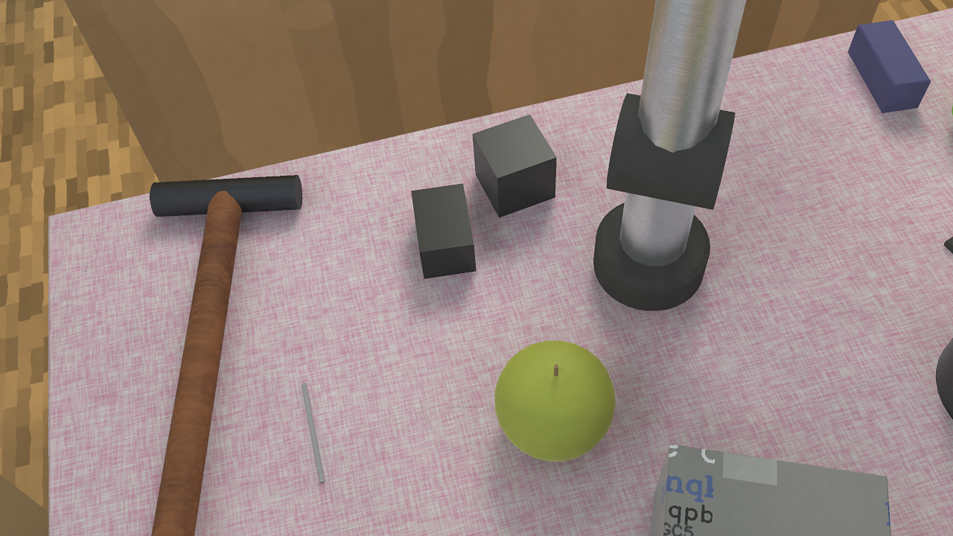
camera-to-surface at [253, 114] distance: 115.8 centimeters
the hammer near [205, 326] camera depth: 62.4 centimeters
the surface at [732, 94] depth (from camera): 75.5 centimeters
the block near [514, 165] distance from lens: 66.2 centimeters
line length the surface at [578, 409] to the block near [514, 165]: 20.4 centimeters
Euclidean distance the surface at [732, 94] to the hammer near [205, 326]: 45.5 centimeters
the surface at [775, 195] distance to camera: 69.4 centimeters
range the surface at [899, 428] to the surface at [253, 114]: 84.9 centimeters
